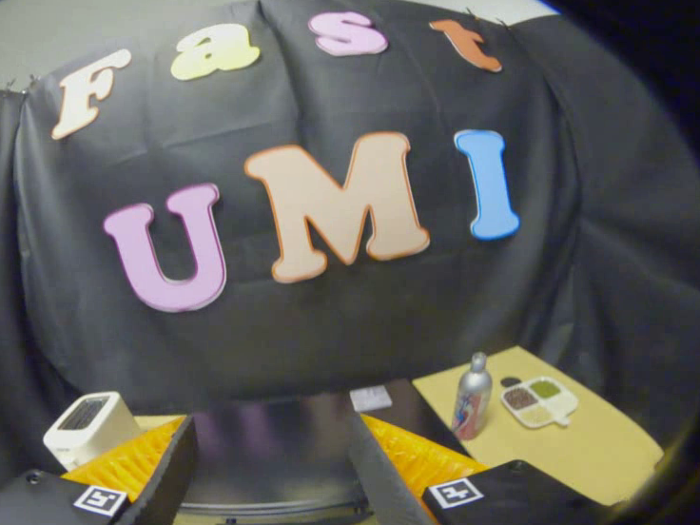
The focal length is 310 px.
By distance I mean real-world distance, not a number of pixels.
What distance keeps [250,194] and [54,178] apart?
580mm

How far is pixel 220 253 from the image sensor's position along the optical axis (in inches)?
24.99

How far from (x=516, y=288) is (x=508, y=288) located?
1.35 inches

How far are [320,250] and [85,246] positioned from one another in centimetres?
58.8

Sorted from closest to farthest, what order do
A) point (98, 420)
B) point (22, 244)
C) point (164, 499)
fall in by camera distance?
point (164, 499) < point (98, 420) < point (22, 244)

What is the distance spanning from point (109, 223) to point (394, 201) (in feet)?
2.19

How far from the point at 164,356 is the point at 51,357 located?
409 mm

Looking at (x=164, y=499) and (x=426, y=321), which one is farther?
(x=426, y=321)

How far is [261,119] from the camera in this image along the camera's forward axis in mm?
611

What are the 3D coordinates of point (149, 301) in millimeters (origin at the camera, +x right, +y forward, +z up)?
(-464, 616, -95)

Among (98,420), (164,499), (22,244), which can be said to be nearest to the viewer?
(164,499)

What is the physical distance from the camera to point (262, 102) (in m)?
0.61

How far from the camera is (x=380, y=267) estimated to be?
716 mm

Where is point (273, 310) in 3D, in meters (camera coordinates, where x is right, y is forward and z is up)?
(-0.171, 0.680, -0.124)

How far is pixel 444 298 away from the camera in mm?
765

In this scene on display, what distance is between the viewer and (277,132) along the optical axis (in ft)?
2.04

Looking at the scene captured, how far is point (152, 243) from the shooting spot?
604 mm

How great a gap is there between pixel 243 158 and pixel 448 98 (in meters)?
0.55

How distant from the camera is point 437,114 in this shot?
26.75 inches

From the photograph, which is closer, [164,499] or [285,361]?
[164,499]

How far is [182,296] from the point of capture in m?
0.63

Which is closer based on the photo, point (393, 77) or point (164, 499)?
point (164, 499)

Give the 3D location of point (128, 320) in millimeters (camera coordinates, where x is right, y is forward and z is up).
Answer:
(-533, 608, -151)
